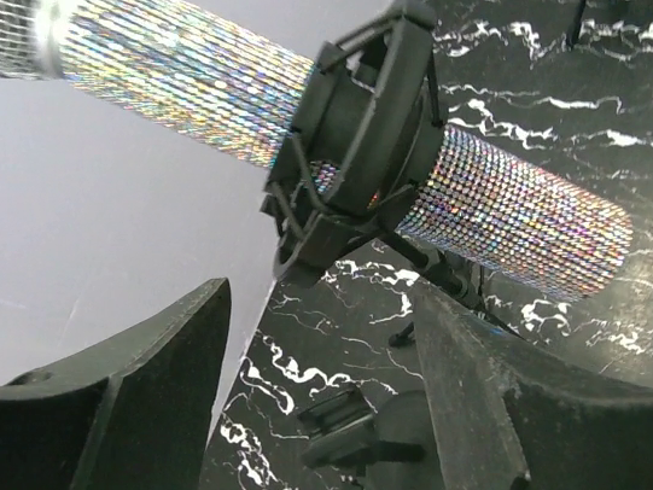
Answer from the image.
**what depth is the point at (355, 92) at
Roughly is fine. Reply in plain English.**
Depth: 13 cm.

**what depth is the point at (379, 164) at
Roughly is fine. Reply in plain English.**
Depth: 12 cm.

**what depth is the point at (145, 211) at
Roughly is fine. Reply in plain English.**
Depth: 48 cm.

**what depth is the point at (342, 441) at
Roughly is fine. Reply in plain English.**
Depth: 29 cm.

**what depth is the point at (228, 108) at
Roughly is fine. Reply in plain English.**
Depth: 14 cm.

